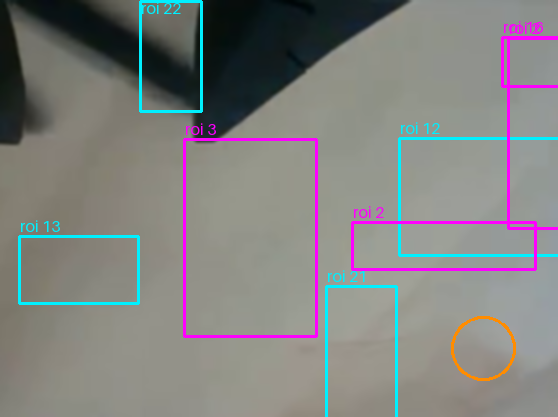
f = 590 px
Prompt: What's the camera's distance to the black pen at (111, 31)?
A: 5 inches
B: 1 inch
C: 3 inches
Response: A: 5 inches

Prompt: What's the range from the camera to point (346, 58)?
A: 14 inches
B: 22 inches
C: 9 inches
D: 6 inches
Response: D: 6 inches

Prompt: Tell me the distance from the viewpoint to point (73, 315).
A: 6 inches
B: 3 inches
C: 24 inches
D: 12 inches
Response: A: 6 inches

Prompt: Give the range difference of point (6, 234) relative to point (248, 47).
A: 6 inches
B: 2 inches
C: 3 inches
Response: C: 3 inches

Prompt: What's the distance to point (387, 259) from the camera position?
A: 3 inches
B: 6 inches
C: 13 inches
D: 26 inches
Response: B: 6 inches

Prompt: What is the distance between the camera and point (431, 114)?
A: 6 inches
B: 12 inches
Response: A: 6 inches

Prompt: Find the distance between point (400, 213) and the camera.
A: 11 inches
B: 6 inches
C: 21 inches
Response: B: 6 inches

